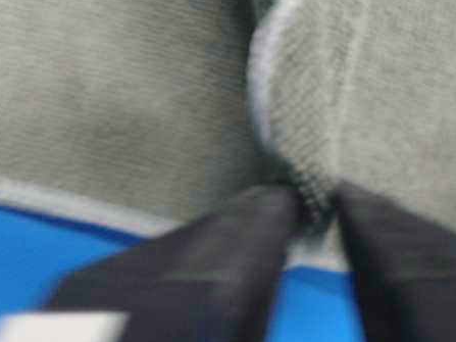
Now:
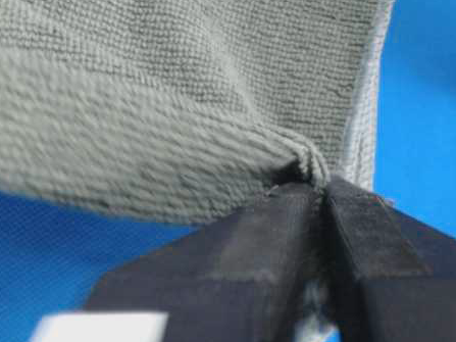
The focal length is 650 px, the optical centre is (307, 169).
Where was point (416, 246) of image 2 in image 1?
on the gripper
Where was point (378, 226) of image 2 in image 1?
on the gripper
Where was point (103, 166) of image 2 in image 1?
out of view
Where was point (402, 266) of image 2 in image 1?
on the gripper
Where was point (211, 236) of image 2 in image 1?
on the gripper
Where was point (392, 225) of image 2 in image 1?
on the gripper
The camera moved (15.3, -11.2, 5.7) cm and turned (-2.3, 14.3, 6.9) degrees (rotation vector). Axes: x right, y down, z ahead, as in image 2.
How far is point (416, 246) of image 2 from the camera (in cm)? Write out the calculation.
Same point in image 1: it moves with the camera, so can't triangulate
Estimated depth ≈ 9.5 cm
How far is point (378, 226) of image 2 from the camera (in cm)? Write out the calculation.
Same point in image 1: it moves with the camera, so can't triangulate
Estimated depth ≈ 10.7 cm
